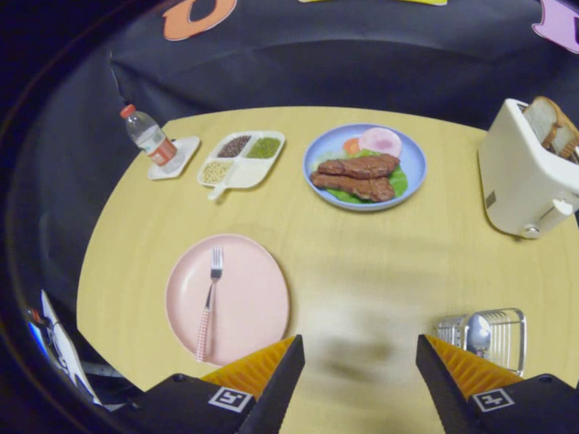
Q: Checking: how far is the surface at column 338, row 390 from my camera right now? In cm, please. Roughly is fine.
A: 22 centimeters
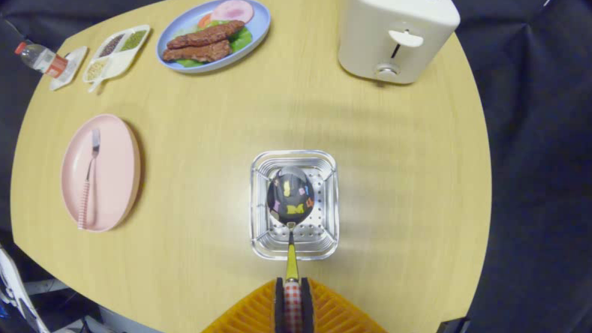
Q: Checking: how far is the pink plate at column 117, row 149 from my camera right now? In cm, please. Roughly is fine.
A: 32 centimeters
